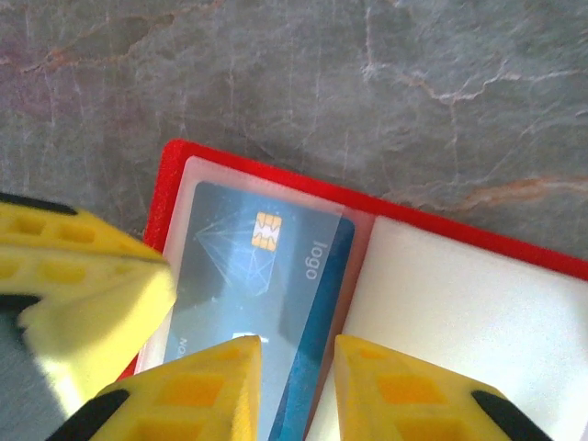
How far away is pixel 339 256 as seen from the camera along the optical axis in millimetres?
111

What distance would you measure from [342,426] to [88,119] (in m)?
0.160

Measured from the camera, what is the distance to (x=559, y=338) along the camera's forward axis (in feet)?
0.281

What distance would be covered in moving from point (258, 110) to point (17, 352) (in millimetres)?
96

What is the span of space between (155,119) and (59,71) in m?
0.066

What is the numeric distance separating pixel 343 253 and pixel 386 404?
55 mm

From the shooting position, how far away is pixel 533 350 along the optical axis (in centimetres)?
8.8

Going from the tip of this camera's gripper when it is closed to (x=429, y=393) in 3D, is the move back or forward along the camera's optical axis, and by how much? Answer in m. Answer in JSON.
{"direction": "back", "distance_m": 0.027}

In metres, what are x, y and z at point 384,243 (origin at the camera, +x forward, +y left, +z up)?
(0.102, -0.025, -0.007)

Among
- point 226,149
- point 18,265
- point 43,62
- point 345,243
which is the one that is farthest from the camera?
point 43,62

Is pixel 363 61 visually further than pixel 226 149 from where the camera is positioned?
No

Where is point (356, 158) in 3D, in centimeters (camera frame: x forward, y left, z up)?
(11.4, -1.9, 1.9)

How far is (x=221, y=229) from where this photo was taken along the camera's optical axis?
0.119 meters

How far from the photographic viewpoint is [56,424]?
84 mm

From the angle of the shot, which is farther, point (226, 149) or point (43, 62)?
point (43, 62)

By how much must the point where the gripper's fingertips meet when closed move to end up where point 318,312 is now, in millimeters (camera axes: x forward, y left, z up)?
(19, -6, 5)

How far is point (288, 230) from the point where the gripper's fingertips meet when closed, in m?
0.038

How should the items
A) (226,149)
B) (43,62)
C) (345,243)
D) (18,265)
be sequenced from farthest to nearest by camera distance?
(43,62) > (226,149) > (345,243) > (18,265)

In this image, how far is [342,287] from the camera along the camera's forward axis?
0.111 m

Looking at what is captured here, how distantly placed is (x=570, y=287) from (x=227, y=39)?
132mm

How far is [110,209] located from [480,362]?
0.493 feet

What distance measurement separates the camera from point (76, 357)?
81mm

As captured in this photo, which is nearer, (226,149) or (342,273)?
(342,273)

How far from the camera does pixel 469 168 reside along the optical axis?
0.102m

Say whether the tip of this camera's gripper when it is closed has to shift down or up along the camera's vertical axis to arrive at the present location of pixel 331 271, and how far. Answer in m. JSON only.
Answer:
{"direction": "up", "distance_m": 0.018}

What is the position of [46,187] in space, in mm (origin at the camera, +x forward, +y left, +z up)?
(173, 122, 14)

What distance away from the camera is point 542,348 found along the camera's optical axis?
0.087 m
